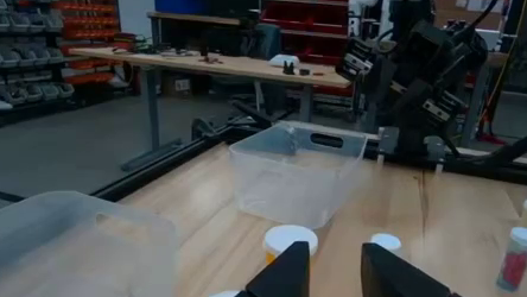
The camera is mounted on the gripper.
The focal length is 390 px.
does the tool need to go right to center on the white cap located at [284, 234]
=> No
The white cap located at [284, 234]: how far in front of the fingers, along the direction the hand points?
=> Approximately 20.1 cm
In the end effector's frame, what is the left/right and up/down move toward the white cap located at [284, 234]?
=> 3.0 cm to the left; 8.6 cm down
